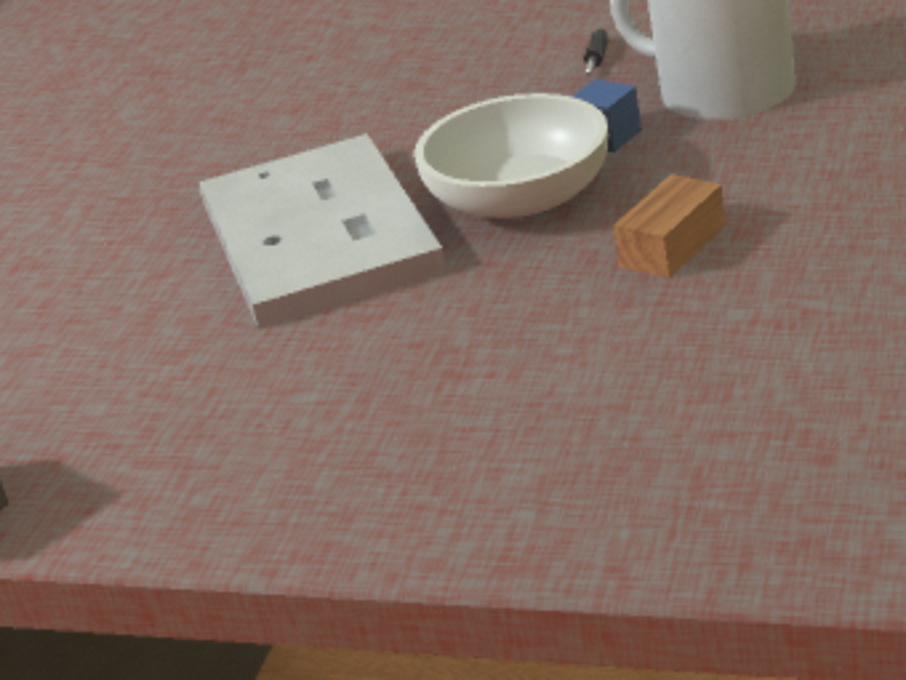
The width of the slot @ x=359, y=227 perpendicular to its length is 1.2 centimeters.
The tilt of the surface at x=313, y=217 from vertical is 90 degrees.
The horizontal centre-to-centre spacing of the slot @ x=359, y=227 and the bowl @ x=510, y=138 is 8.7 centimeters.
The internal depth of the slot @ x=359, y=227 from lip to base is 0.5 centimeters.
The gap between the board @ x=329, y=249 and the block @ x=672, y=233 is 8.5 centimeters.
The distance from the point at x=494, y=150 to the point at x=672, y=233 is 15.3 centimeters.
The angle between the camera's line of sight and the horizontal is 32 degrees.
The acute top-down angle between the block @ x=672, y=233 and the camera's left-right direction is 53 degrees.
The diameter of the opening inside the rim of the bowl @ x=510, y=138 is 9.0 centimeters.
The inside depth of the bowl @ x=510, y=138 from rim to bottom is 2.6 centimeters.
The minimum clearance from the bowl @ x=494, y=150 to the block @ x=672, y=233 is 3.8 centimeters.
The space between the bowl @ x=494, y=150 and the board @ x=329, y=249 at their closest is 1.1 centimeters.
